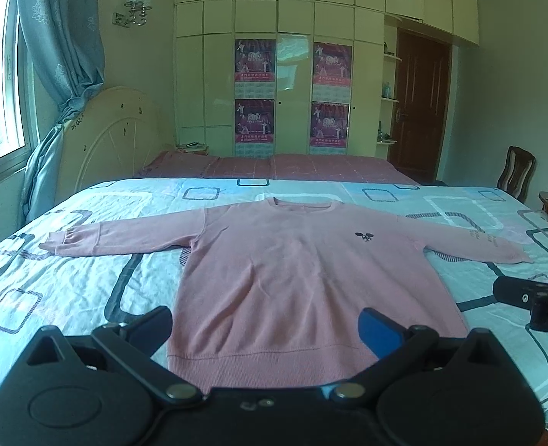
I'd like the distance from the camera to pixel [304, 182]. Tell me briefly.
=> The photo places pixel [304, 182] at a depth of 95.4 cm.
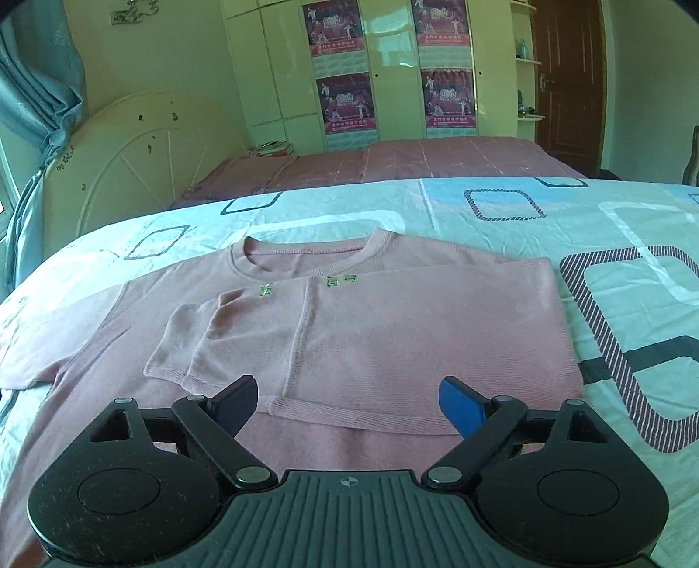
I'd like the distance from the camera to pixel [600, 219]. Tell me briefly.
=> The photo places pixel [600, 219] at a depth of 35.5 cm.
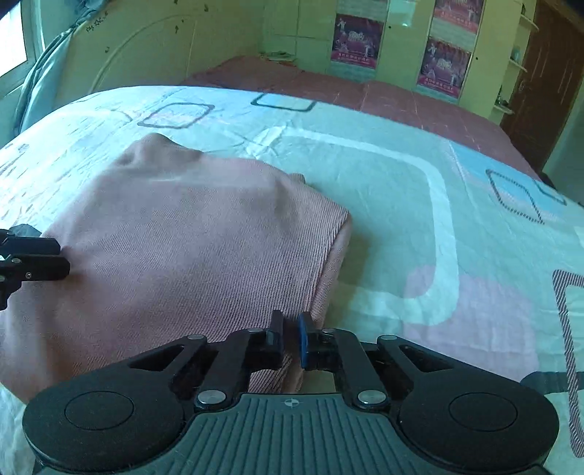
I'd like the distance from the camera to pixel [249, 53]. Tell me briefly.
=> The photo places pixel [249, 53] at a depth of 170.1 cm.
